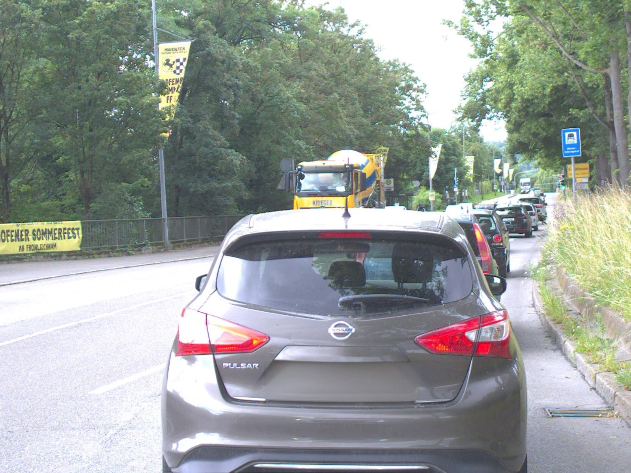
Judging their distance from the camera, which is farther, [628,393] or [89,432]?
[628,393]

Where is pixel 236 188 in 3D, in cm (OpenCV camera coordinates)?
(-324, -196, 5516)

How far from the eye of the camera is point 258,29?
229ft

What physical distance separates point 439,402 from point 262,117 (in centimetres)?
5532

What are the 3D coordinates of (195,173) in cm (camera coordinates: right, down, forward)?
(-488, -255, 5501)

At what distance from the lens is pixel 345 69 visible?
7983 cm

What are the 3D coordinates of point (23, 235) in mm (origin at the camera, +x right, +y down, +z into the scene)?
(-8666, -18, 39974)

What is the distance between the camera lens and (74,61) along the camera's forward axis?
2151 inches

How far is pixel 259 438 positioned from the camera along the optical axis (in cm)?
593

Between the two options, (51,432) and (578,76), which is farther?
(578,76)

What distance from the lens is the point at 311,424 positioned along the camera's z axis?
603 centimetres

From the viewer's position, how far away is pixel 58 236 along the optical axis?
41371 mm

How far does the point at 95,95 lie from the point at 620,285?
32.4m

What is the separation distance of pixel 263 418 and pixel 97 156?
41955mm

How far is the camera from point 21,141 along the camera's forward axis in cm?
4536

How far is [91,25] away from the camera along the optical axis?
146ft

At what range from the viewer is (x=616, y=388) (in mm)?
10625

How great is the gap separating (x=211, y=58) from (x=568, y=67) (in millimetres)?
15315

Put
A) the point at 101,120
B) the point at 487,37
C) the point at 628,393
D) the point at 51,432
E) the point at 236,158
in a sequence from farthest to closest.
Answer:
the point at 236,158 > the point at 101,120 > the point at 487,37 > the point at 628,393 > the point at 51,432

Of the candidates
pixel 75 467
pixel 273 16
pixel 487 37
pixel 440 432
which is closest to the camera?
pixel 440 432

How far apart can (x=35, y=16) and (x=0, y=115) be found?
4.86 meters

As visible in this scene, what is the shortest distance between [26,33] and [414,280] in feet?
128

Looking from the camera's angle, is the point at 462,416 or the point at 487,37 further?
the point at 487,37
